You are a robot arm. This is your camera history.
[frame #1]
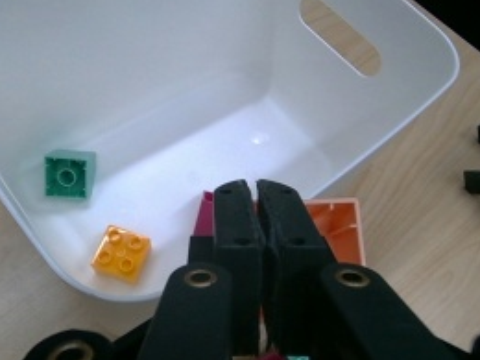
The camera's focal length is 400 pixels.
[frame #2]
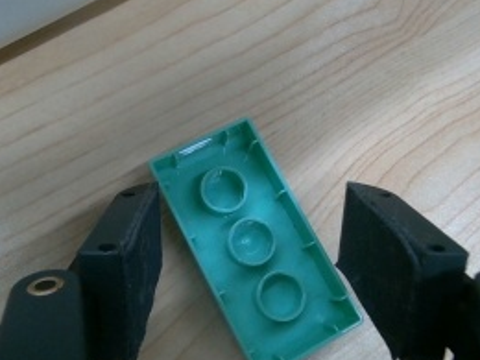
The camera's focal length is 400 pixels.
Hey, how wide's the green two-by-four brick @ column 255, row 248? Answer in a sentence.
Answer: The real-world width of the green two-by-four brick @ column 255, row 248 is close to 3.1cm.
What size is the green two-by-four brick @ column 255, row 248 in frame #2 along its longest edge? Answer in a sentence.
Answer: From one end to the other, the green two-by-four brick @ column 255, row 248 in frame #2 is roughly 6.3cm.
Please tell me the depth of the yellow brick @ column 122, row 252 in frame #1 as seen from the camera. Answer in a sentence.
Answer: The yellow brick @ column 122, row 252 in frame #1 has a depth from the camera of 28.4cm.
